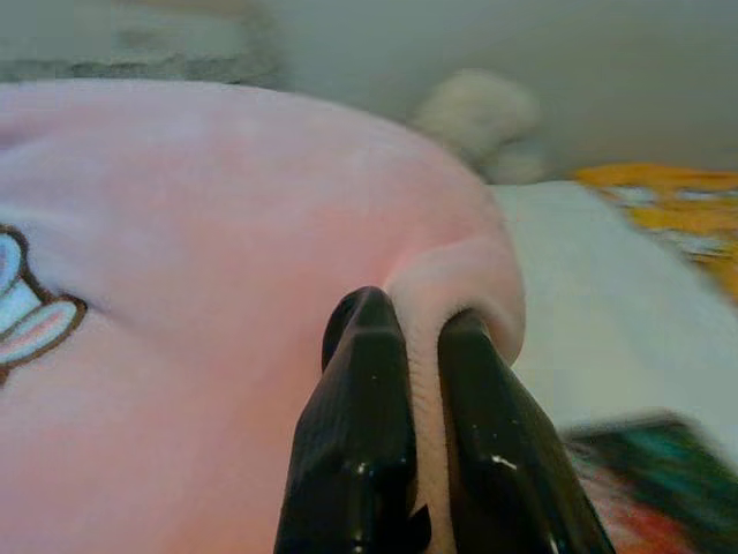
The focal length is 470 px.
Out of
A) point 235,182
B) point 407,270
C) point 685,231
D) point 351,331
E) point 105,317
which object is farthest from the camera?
point 685,231

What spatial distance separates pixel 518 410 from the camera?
0.202 ft

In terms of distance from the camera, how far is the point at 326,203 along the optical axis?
128 mm

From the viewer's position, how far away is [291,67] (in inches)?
36.36

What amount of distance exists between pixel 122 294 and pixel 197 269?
0.020 meters

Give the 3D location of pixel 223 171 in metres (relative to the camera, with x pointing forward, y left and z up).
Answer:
(0.144, 0.044, 0.031)

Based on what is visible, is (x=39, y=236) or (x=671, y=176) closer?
(x=39, y=236)

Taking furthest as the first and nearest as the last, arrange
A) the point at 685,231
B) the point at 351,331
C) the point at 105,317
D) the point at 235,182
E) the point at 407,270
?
the point at 685,231 → the point at 235,182 → the point at 105,317 → the point at 407,270 → the point at 351,331

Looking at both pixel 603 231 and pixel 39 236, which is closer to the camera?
pixel 39 236

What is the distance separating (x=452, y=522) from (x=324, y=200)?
89mm

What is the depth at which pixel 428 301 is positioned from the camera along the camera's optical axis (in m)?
0.083

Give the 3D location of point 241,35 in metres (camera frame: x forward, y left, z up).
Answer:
(0.903, 0.242, 0.457)

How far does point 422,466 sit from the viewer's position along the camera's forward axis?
63mm

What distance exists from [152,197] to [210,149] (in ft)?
0.077

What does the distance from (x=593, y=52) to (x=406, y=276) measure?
3.131 ft

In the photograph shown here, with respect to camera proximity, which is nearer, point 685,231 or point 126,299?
point 126,299

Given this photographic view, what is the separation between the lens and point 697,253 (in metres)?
0.787

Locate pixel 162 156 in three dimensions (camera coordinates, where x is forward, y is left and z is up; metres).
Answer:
(0.145, 0.063, 0.036)

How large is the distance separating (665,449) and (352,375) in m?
0.463

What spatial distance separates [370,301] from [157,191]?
0.089m

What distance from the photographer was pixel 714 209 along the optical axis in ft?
2.800

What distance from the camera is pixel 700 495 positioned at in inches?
14.56

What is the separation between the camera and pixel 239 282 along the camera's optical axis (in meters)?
0.125
